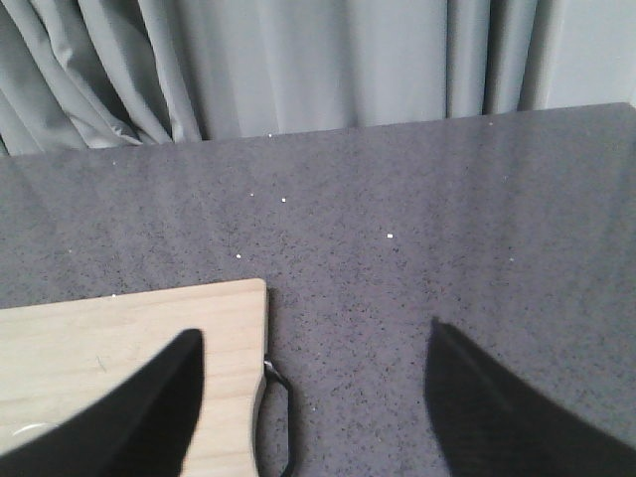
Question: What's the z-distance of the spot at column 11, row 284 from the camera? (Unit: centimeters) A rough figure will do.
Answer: 49 cm

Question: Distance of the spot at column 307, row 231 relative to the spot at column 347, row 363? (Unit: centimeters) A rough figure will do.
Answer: 17 cm

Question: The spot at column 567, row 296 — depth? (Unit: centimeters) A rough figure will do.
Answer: 40 cm

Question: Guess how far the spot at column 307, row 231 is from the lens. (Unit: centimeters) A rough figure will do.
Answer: 51 cm

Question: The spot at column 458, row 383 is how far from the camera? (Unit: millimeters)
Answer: 97 mm

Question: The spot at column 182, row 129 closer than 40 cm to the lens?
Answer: no

